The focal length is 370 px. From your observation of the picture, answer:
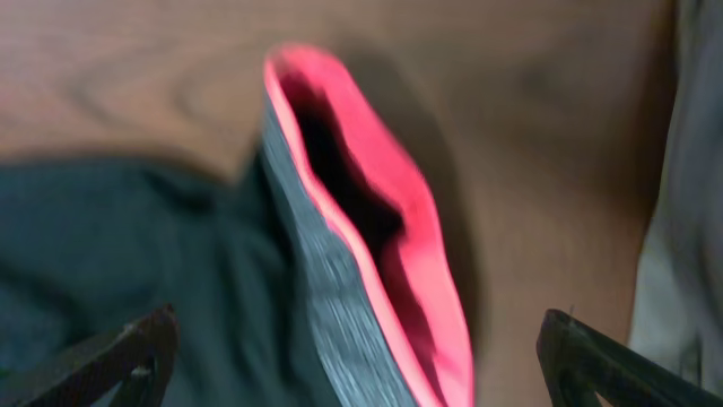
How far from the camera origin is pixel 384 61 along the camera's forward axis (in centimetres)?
24.1

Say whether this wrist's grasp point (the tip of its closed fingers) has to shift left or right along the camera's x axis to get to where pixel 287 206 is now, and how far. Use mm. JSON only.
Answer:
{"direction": "left", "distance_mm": 44}

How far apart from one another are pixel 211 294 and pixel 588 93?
268 mm

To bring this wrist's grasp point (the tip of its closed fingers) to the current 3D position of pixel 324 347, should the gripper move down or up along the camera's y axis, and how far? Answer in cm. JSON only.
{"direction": "down", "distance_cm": 5.3}

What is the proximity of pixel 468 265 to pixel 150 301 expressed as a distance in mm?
216

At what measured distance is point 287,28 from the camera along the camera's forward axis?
0.847 ft

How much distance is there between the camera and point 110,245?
0.874ft

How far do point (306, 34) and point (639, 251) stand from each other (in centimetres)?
24.5

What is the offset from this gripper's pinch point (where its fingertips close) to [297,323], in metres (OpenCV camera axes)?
(-0.038, 0.042, 0.137)

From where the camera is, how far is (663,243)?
7.13 inches

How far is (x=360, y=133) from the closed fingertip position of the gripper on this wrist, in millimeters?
130

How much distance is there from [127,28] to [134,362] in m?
0.302

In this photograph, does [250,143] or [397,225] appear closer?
[397,225]

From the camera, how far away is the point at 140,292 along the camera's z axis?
257 mm

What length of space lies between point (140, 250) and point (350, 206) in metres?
0.158

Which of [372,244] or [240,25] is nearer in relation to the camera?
[372,244]

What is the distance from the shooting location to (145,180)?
0.878 ft

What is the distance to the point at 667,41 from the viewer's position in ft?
0.684

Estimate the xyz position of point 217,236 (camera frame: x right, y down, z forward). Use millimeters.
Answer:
(-96, 24, 250)

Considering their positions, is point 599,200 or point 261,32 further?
point 261,32

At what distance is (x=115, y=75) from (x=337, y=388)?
0.928 feet

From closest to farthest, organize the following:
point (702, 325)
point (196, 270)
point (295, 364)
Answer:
point (702, 325) < point (295, 364) < point (196, 270)

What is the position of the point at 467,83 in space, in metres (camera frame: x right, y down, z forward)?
(0.068, -0.074, 0.229)

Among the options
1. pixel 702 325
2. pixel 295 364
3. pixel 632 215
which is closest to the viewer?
pixel 702 325

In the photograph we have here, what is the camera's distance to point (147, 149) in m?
0.271

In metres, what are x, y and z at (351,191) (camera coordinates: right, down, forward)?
(-0.004, -0.006, 0.228)

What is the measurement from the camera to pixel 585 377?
0.252 feet
